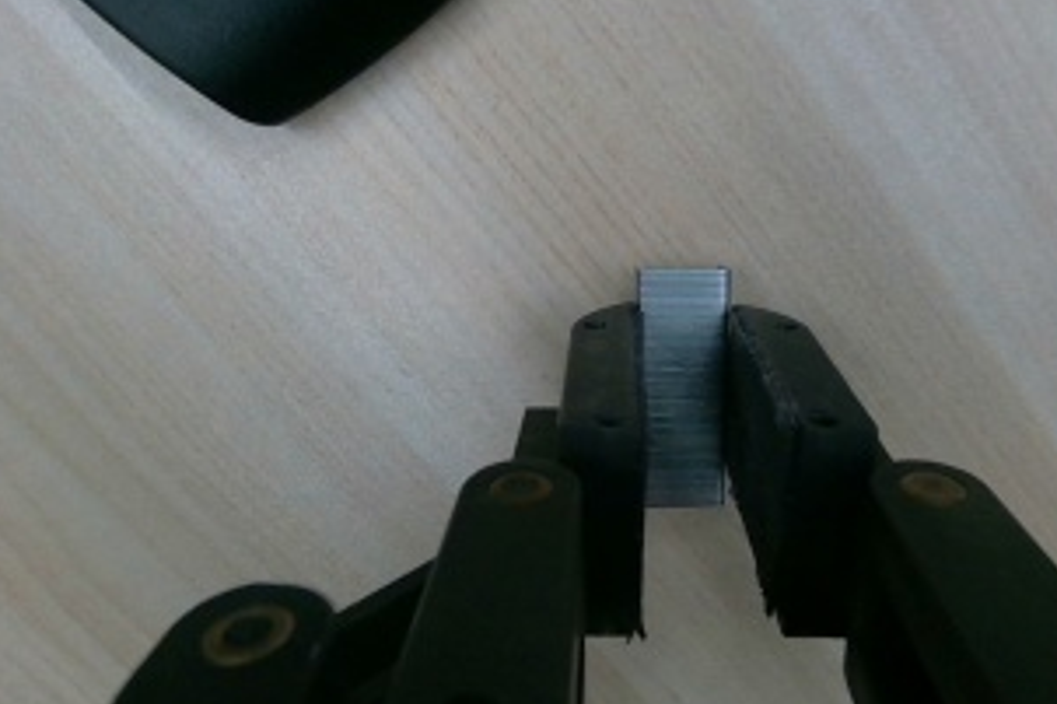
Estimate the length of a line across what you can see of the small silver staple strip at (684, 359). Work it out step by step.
Actual size ≈ 3.2 cm
Opposite edges: (684, 271), (684, 506)
Apparent size = 506 − 271 = 235 px
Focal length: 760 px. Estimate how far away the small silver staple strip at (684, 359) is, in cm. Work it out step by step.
Distance = focal length × actual size / apparent size = 760 × 3.2 / 235 = 10.3 cm
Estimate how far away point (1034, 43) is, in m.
0.113
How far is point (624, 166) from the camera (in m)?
0.113
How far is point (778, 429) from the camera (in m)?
0.074
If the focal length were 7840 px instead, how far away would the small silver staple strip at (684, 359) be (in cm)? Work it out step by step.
Distance = focal length × actual size / apparent size = 7840 × 3.2 / 235 = 106.8 cm
